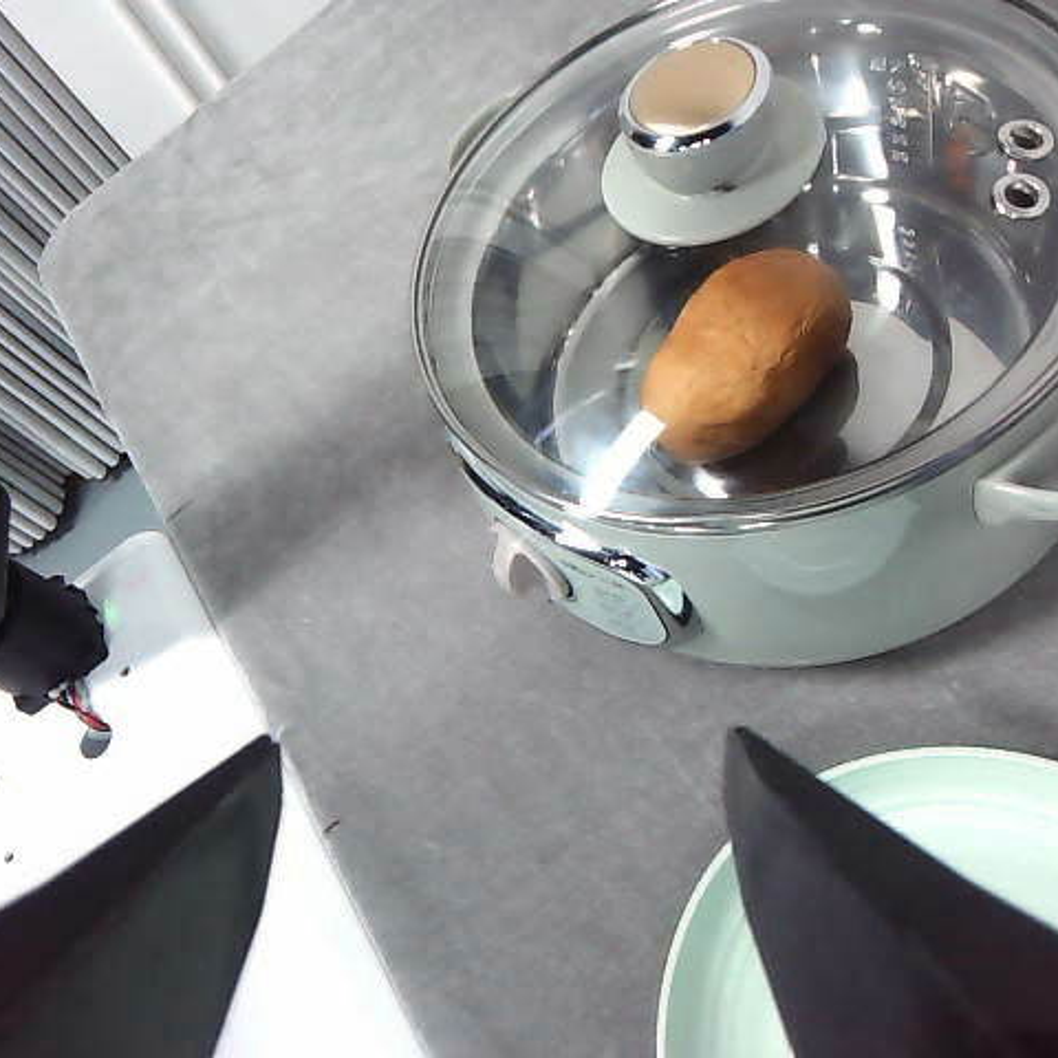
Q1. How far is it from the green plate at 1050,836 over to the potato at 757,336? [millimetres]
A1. 198 millimetres.

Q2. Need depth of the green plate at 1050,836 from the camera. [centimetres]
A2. 33.7 centimetres.

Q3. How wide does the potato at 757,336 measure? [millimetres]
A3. 58 millimetres.

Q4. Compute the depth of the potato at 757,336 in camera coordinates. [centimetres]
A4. 36.3 centimetres.

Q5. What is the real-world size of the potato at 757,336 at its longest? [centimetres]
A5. 8.9 centimetres.

